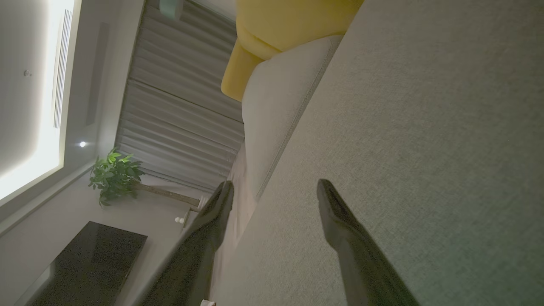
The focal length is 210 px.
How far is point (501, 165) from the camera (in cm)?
10.7
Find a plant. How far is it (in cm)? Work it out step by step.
Location: (113, 174)
Opposite edges: (106, 205), (123, 154)
Size in pixels = sqrt((123 - 106)**2 + (205 - 154)**2) = 54 px
Real size ~ 84.2 cm
Depth = focal length * real size / size in pixels = 210 * 84.2 / 54 = 327.4 cm
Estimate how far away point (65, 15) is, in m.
2.20
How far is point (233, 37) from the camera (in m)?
3.24
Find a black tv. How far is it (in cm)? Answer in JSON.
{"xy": [84, 263], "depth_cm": 212.9}
